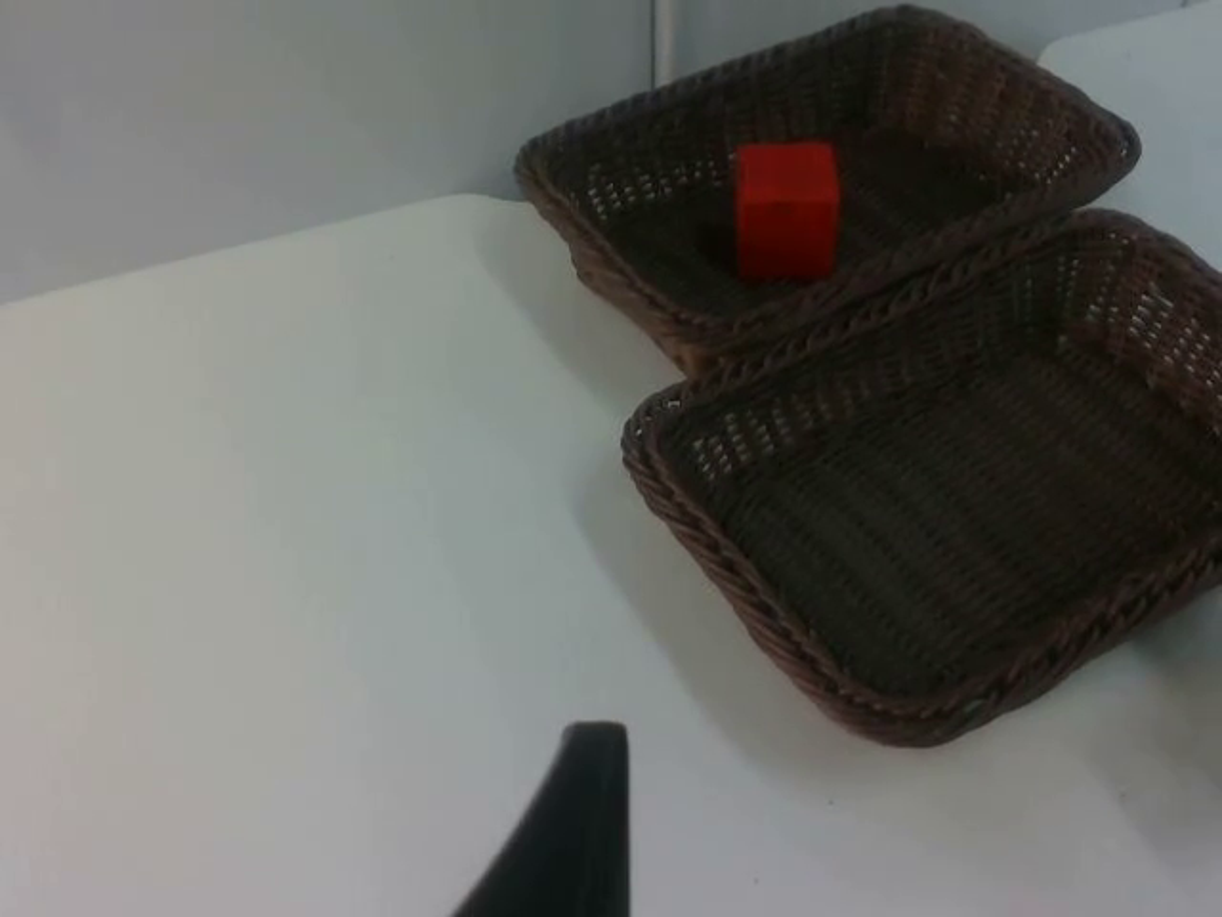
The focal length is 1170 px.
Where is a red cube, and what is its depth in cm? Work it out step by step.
Pixel: (787, 180)
Edges: (788, 144), (788, 277)
Size in the image = 277 - 144 = 133 px
Physical size ≈ 6.8 cm
Depth = focal length · physical size / size in the image = 1170 · 6.8 / 133 = 59.8 cm
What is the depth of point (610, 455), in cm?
57.4
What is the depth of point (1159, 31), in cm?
80.3
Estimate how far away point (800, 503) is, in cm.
53.2
